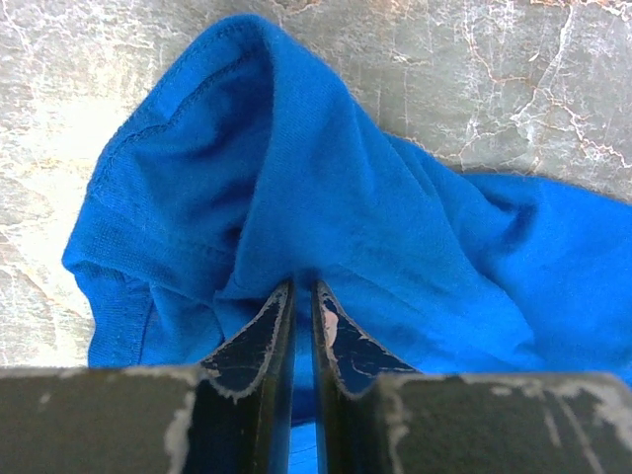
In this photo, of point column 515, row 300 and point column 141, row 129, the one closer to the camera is point column 141, row 129.
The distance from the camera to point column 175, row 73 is 11.3 cm.
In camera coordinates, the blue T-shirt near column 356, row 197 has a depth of 13.2 cm.
